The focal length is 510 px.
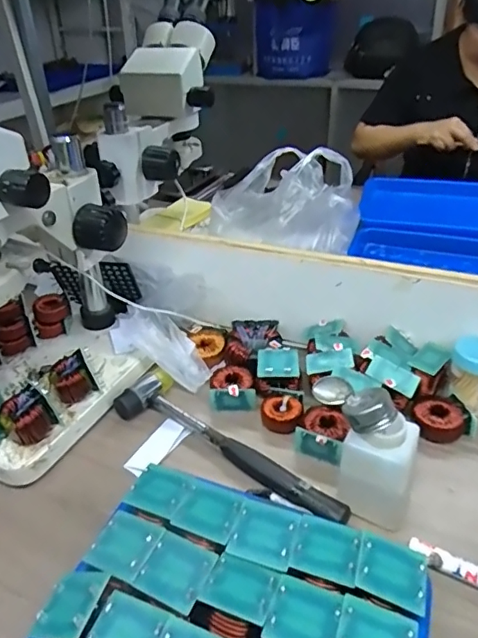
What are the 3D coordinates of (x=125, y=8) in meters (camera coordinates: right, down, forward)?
(-0.470, -1.286, 2.018)

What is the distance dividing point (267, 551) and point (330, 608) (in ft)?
0.187

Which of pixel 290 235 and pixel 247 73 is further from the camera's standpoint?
pixel 247 73

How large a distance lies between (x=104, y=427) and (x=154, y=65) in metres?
0.570

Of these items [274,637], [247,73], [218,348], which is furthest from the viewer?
[247,73]

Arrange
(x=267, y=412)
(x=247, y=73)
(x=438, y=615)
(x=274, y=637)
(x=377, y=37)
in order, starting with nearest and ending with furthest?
(x=274, y=637)
(x=438, y=615)
(x=267, y=412)
(x=377, y=37)
(x=247, y=73)

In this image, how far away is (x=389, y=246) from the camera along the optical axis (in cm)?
91.8

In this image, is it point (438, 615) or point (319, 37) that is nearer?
point (438, 615)

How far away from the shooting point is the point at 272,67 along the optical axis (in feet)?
6.451

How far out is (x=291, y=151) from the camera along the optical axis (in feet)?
2.331

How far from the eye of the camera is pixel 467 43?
3.701 ft

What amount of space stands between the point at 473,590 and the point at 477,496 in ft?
0.323

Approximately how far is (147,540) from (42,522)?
13.6 centimetres

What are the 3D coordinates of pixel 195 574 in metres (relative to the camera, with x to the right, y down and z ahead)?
(-0.031, 0.179, 0.379)

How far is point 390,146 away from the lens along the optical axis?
4.043 feet

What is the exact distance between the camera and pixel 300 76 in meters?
1.990

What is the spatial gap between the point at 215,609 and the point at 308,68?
6.651ft

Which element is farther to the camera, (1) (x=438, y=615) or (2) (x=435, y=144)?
(2) (x=435, y=144)

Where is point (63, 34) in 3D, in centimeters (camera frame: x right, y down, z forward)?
(-79.2, -127.8, 220.0)

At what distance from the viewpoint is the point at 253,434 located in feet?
1.849

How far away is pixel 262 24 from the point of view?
1940 millimetres

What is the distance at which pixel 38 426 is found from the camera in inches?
20.38

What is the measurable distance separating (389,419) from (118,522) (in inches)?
9.06
